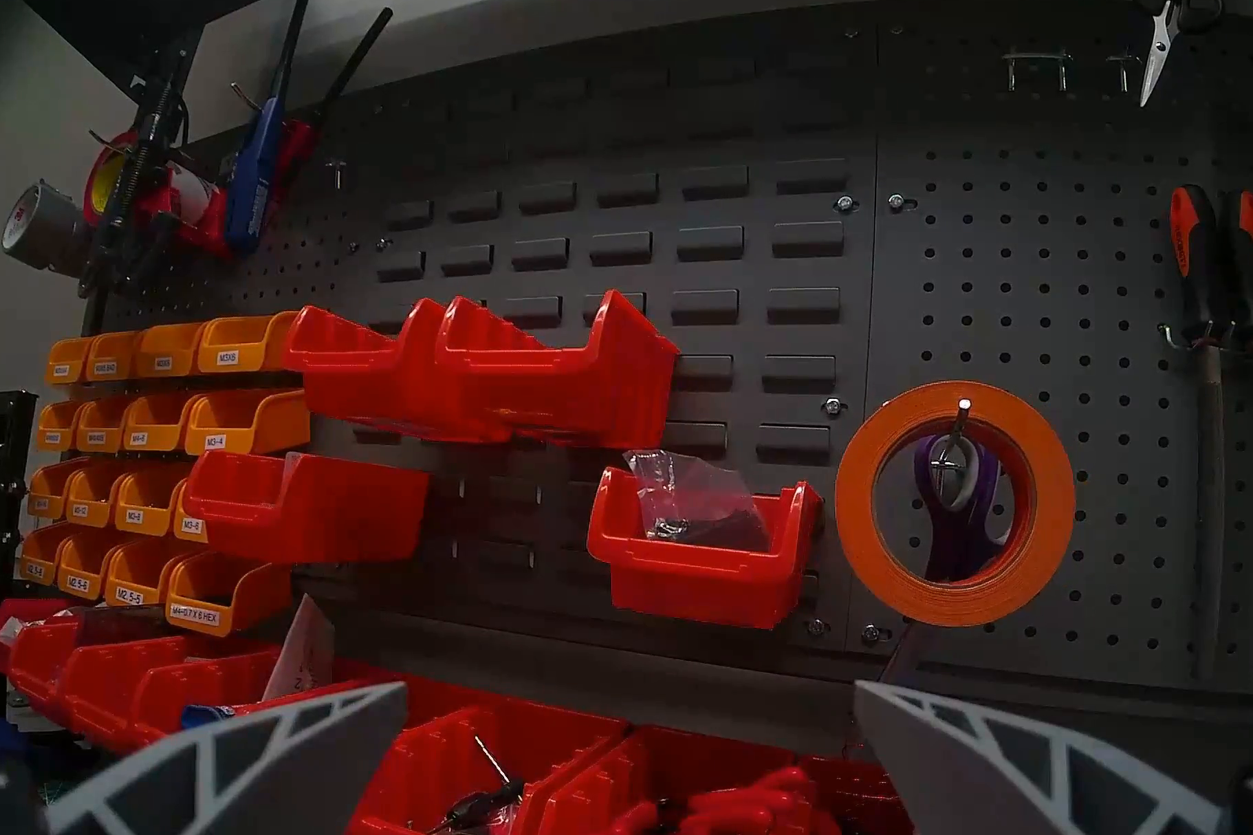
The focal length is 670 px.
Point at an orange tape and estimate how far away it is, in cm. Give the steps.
Pixel: (1025, 444)
Edge pixels: (954, 382), (954, 626)
Apparent size = 626 - 382 = 244 px
Physical size ≈ 11.6 cm
Distance from the camera = focal length · physical size / apparent size = 670 · 11.6 / 244 = 31.9 cm
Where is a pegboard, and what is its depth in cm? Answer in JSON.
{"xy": [714, 169], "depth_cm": 50.3}
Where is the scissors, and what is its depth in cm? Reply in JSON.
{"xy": [1178, 3], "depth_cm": 29.8}
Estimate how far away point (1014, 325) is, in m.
0.424
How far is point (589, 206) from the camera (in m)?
0.540
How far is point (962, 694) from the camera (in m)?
0.418
